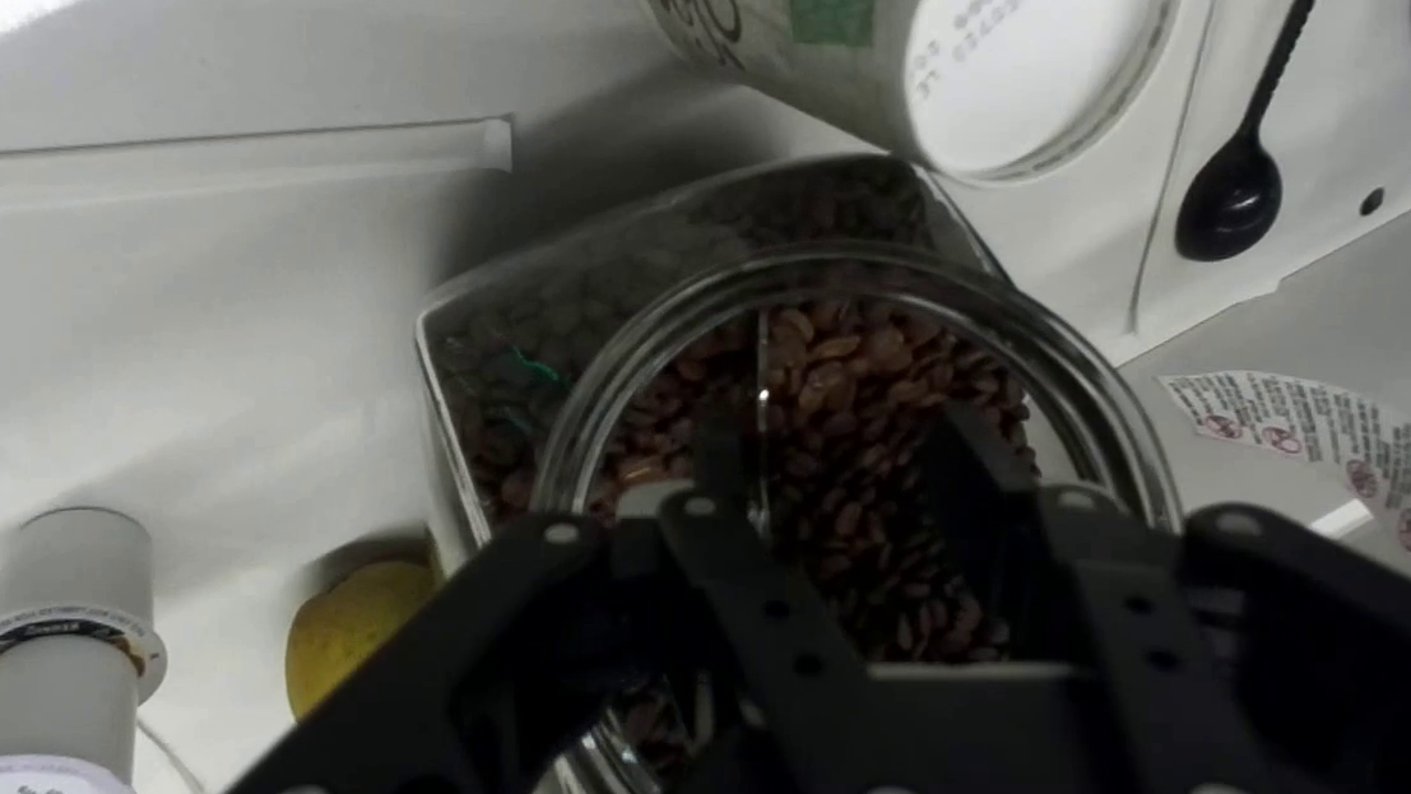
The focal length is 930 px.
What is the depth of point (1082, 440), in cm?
18.4
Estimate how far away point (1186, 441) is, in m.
0.378
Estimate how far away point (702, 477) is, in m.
0.138
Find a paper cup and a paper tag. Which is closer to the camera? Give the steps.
Paper cup: at (943, 12), depth ≈ 16.1 cm
Paper tag: at (1305, 419), depth ≈ 27.6 cm
Depths: 16.1 < 27.6
Answer: paper cup
